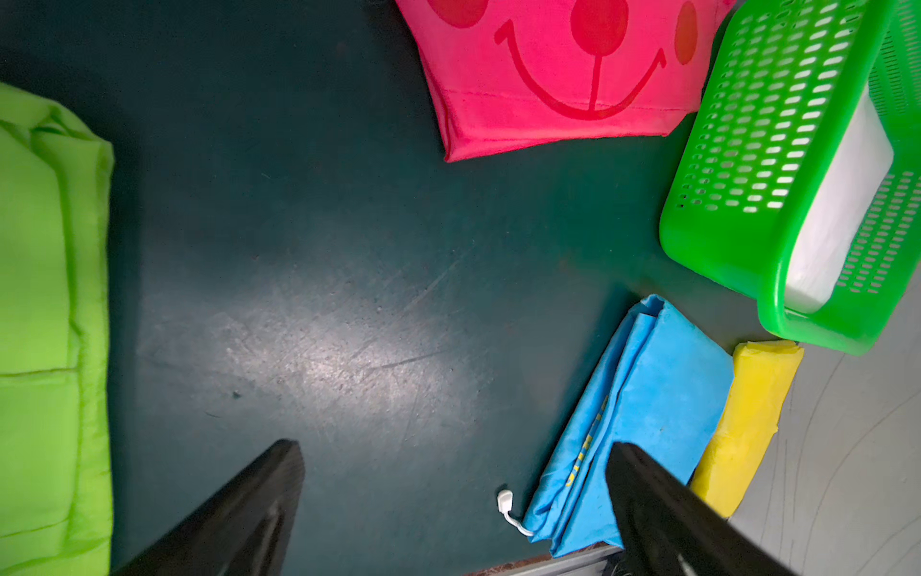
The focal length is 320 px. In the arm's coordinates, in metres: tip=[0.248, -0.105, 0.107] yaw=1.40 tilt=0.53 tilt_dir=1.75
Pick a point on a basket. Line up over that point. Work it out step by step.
Basket: pixel (801, 56)
Spot straight below the gripper: (370, 330)
Gap right in the picture ≈ 0.262 m
Gap up in the picture ≈ 0.141 m
Picture right, in the arm's axes = (cos(yaw), sin(yaw)) = (cos(1.40), sin(1.40)) = (0.170, 0.985)
Picture up, in the arm's axes = (-sin(yaw), cos(yaw)) = (-0.985, 0.170)
Move = gap right × picture right + gap up × picture up = 0.262 × (0.170, 0.985) + 0.141 × (-0.985, 0.170) = (-0.094, 0.282) m
New position = tip + move = (0.248, -0.105) + (-0.094, 0.282) = (0.154, 0.177) m
Distance to move = √((-0.094)² + 0.282²) = 0.297 m
Lined up already (within 0.02 m)? 0.297 ≥ 0.02, so no
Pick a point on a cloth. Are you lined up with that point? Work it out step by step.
Cloth: pixel (542, 70)
Spot straight below the gripper: (370, 330)
Gap right in the picture ≈ 0.097 m
Gap up in the picture ≈ 0.125 m
Picture right, in the arm's axes = (cos(yaw), sin(yaw)) = (cos(1.40), sin(1.40)) = (0.170, 0.985)
Picture up, in the arm's axes = (-sin(yaw), cos(yaw)) = (-0.985, 0.170)
Move = gap right × picture right + gap up × picture up = 0.097 × (0.170, 0.985) + 0.125 × (-0.985, 0.170) = (-0.107, 0.117) m
New position = tip + move = (0.248, -0.105) + (-0.107, 0.117) = (0.141, 0.012) m
Distance to move = √((-0.107)² + 0.117²) = 0.159 m
Lined up (within 0.02 m)? 0.159 ≥ 0.02, so no
